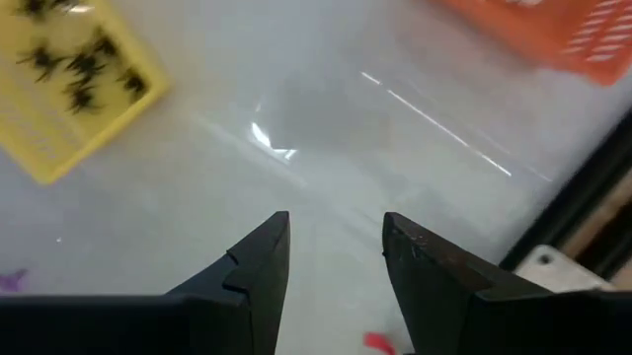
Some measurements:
How far forward until the jaws are level with the orange basket at (x=571, y=34)? (in inches) Answer in a sentence.
Answer: Only counting the approach direction, the orange basket at (x=571, y=34) is forward of the fingertip plane by 6.3 inches.
Need to align with the orange basket at (x=571, y=34): what's my horizontal and vertical correction? (in inches) Answer in a sentence.
Answer: For a straight-on approach to the orange basket at (x=571, y=34), shift the end effector 7.0 inches to the right and 2.8 inches up.
How far away along the pointing direction is the black spider at (x=42, y=59) from the gripper fingertips? (in inches) Answer in a sentence.
Answer: Along the tool axis, the black spider at (x=42, y=59) sits beyond the tool tip by 6.8 inches.
Should the arm shift up or down, in the image from its camera, to be aimed at the black spider at (x=42, y=59)? Answer in a sentence.
Answer: To aim directly at the black spider at (x=42, y=59), the end effector must shift, in its own camera frame, up.
